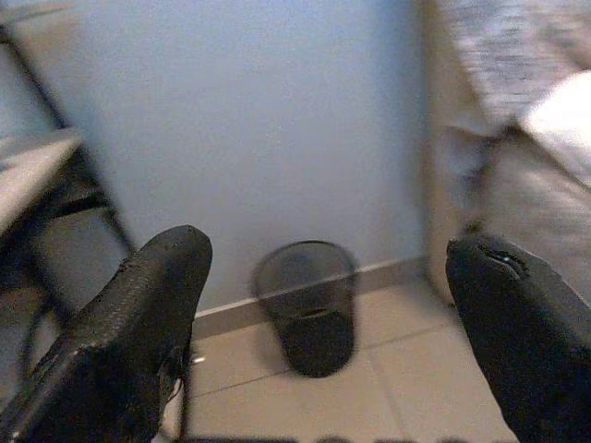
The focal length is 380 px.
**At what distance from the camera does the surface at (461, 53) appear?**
About 58.6 cm

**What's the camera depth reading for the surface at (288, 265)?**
About 100.6 cm

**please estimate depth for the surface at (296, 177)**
About 88.7 cm

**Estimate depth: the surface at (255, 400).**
About 91.9 cm

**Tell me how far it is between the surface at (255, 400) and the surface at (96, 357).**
About 95.9 cm

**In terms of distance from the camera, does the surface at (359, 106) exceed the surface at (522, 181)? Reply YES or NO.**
YES

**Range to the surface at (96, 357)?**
About 5.6 cm

